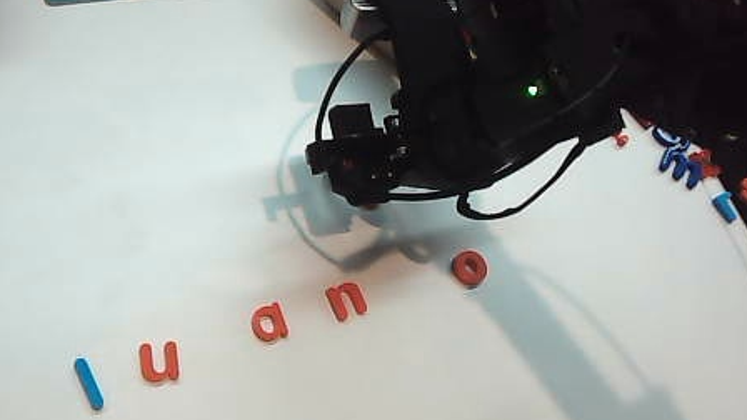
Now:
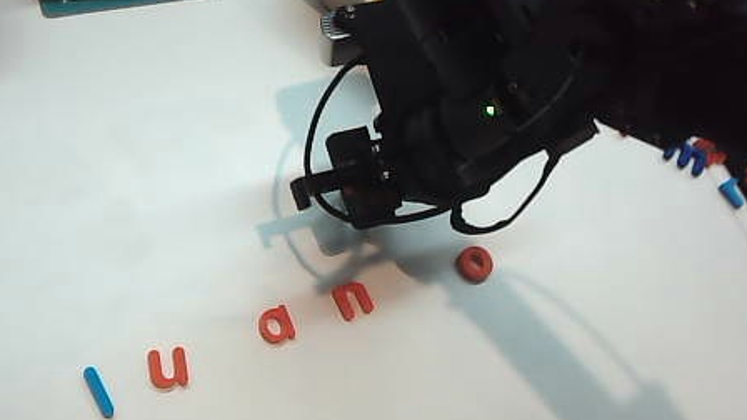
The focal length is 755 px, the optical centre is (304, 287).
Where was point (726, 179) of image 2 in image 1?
[720, 192]
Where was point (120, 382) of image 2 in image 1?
[111, 375]
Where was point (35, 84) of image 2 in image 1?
[35, 72]
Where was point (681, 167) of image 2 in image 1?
[676, 179]
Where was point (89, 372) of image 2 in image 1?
[79, 363]
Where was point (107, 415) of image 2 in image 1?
[96, 407]
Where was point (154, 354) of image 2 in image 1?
[145, 347]
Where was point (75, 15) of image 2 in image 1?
[78, 4]
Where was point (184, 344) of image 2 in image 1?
[176, 338]
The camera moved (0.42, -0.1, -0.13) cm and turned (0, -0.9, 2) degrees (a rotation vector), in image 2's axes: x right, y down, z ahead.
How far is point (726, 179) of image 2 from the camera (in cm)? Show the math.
Match in image 1: (720, 192)
Lens distortion: small
With the camera's turn undone = (720, 192) rotated by (0, 0.9, -2) degrees = (732, 176)
Parallax in x = 732 - 726 = 6 px, too small to triangulate
Estimated depth ≈ 62.0 cm
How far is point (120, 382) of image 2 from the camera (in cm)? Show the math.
Match in image 1: (111, 375)
Lens distortion: small
With the camera's turn undone = (111, 375) rotated by (0, 0.9, -2) degrees = (127, 381)
Parallax in x = 127 - 120 = 7 px, too small to triangulate
Estimated depth ≈ 44.8 cm
